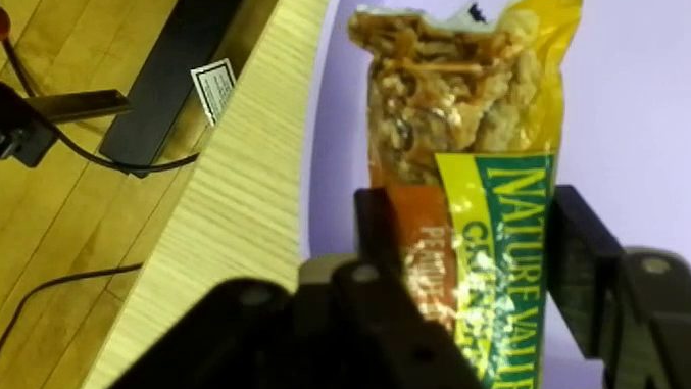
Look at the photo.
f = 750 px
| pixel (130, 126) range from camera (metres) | 0.965 |
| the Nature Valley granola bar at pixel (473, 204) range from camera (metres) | 0.153 |
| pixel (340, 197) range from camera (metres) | 0.279 |
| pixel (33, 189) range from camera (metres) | 1.054 |
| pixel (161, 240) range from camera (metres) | 0.293 |
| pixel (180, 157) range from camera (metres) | 1.012 |
